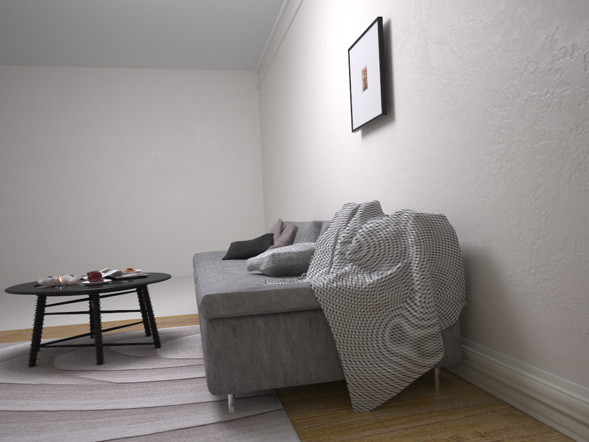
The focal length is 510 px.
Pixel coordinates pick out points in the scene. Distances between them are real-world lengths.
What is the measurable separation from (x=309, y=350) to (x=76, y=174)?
6681mm

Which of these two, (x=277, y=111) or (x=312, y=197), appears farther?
(x=277, y=111)

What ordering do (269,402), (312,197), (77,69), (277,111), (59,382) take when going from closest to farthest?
(269,402)
(59,382)
(312,197)
(277,111)
(77,69)

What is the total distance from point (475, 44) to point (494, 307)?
1090 mm

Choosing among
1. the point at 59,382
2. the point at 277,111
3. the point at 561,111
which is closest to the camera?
the point at 561,111

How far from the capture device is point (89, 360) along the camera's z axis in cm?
292

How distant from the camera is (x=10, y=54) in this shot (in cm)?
692

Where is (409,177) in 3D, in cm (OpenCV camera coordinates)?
(52, -24, 280)

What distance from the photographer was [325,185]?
452 centimetres

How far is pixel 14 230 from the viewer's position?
7.36 m

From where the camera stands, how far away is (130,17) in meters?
5.91

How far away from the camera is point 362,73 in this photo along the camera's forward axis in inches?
129

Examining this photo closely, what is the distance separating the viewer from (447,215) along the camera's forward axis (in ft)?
7.94

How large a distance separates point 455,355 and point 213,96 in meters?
6.79

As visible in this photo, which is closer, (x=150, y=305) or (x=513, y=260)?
(x=513, y=260)

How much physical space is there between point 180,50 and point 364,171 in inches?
184

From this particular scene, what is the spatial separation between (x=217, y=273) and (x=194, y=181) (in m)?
4.81

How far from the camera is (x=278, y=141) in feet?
21.9

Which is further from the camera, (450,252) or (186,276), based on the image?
(186,276)

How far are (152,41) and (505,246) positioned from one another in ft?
19.8

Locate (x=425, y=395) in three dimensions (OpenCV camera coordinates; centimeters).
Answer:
(46, 72, 212)

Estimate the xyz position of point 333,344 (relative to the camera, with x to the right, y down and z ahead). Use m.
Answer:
(0.08, 0.49, 2.04)

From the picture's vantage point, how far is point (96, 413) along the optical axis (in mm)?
2066
